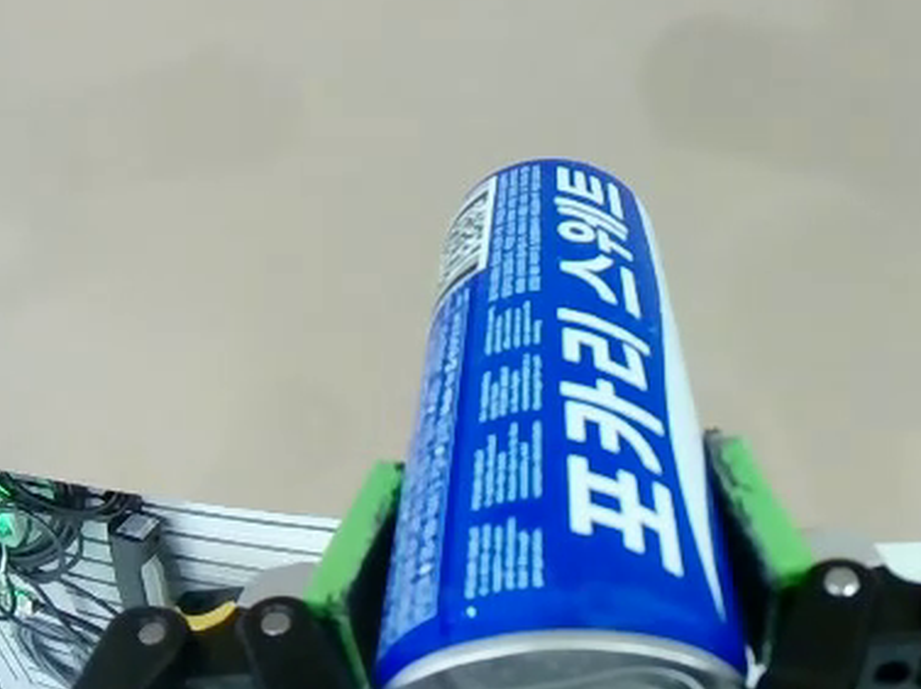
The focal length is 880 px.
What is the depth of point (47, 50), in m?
0.395
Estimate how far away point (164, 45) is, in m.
0.387
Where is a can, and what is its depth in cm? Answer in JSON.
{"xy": [563, 636], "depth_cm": 9.2}
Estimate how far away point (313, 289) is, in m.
0.430
